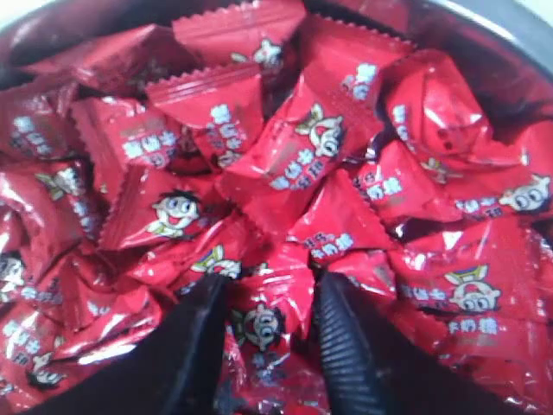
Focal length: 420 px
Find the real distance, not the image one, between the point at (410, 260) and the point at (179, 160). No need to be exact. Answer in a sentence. From the point at (410, 260) to the point at (179, 160) it is 0.07 m.
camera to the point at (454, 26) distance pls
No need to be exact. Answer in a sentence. The point at (454, 26) is at a depth of 0.10 m.
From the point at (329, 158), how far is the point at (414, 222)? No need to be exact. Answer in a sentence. The real-world distance between the point at (329, 158) and the point at (414, 222) is approximately 0.03 m.
